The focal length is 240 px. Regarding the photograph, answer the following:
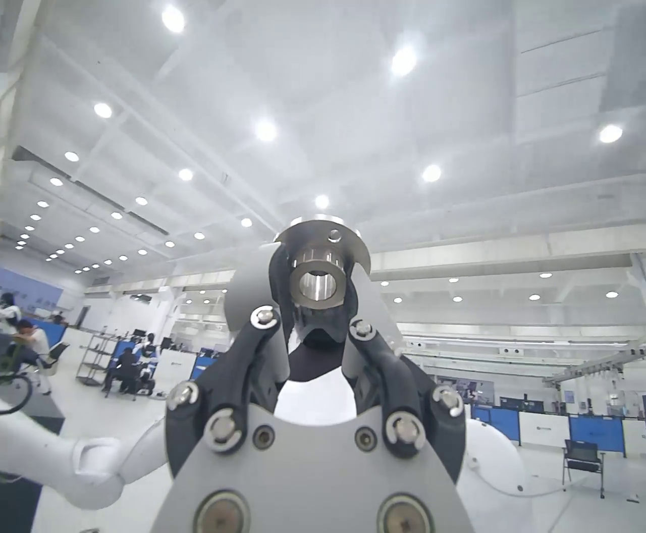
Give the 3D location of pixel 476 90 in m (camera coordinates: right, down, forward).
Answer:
(2.693, -2.998, 3.786)

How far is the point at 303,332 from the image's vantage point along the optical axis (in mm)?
460

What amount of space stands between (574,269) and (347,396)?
28.669ft

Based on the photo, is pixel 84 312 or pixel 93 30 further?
pixel 84 312

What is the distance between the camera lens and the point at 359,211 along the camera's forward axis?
20.141 feet

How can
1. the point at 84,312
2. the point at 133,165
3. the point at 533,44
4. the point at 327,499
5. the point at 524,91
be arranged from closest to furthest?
the point at 327,499 < the point at 533,44 < the point at 524,91 < the point at 133,165 < the point at 84,312

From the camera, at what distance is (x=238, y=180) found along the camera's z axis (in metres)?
5.63

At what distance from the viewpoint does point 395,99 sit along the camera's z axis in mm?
4054

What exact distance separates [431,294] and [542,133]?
5468 millimetres

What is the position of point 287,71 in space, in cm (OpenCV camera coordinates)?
(-45.4, -326.0, 382.7)

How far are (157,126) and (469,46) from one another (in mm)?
5709

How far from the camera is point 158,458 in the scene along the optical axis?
0.46 meters

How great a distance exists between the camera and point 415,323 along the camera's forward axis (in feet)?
28.57

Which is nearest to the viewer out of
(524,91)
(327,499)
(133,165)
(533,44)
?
(327,499)

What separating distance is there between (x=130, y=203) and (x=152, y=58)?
13.400 feet

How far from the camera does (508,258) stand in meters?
6.12

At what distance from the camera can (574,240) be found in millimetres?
5530

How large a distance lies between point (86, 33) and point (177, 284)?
6.54m

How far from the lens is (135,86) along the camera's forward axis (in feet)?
13.36

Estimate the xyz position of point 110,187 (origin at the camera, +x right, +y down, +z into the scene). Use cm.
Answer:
(-541.2, -220.5, 608.9)

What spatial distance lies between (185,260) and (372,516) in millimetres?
9525
